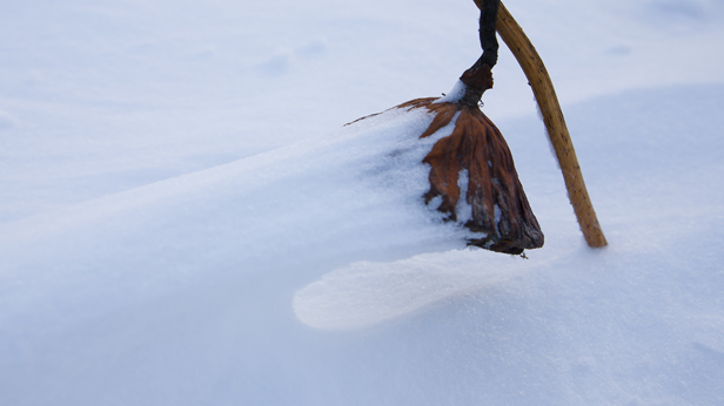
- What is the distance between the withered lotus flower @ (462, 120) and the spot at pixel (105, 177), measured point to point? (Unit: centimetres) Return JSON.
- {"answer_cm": 33.9}
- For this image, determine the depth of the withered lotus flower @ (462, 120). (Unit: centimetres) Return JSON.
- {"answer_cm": 39.9}
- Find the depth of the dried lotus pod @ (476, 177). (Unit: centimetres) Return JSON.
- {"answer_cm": 38.9}
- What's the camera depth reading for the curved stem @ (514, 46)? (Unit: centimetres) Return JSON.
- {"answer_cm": 44.6}
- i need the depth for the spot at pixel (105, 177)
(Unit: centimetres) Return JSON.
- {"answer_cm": 62.3}
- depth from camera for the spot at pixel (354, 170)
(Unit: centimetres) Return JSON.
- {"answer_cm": 39.6}
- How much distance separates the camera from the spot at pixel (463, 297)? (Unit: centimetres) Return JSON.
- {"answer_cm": 42.8}
